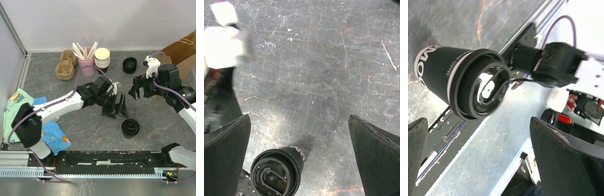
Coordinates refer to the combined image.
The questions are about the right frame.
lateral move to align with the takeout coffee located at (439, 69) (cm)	4.4 to the left
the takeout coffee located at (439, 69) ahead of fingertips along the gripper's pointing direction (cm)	7.5
